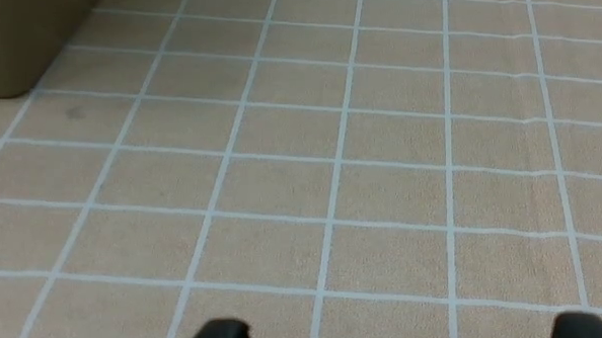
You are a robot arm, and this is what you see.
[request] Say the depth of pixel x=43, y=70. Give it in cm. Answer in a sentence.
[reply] Relative to the camera, pixel x=43, y=70 sits at a depth of 44.2 centimeters.
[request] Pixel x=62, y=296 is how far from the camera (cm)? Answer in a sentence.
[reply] Looking through the camera, pixel x=62, y=296 is about 33.5 centimeters away.
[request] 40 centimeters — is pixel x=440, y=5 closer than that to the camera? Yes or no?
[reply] No.
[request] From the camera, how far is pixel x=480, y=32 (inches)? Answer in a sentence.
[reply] The camera sees pixel x=480, y=32 at a depth of 19.2 inches.
